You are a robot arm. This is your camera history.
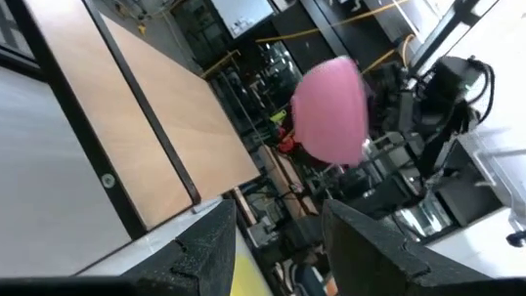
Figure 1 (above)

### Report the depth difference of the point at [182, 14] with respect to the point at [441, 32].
1.01 metres

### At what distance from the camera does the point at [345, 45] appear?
3.59 metres

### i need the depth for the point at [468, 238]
3.25 metres

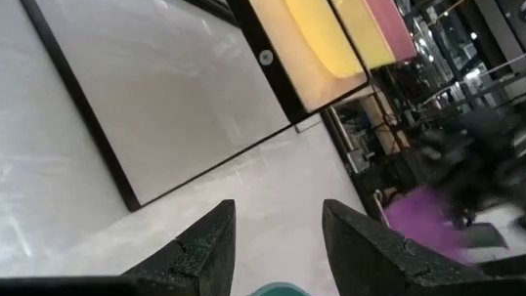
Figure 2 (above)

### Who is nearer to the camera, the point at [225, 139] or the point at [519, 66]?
the point at [225, 139]

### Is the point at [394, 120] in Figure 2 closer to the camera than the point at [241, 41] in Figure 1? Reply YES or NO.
YES

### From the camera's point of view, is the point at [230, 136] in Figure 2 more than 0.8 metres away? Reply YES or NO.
NO

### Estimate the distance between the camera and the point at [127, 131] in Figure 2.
0.25 metres

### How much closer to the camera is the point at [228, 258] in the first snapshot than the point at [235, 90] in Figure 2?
0.36 metres

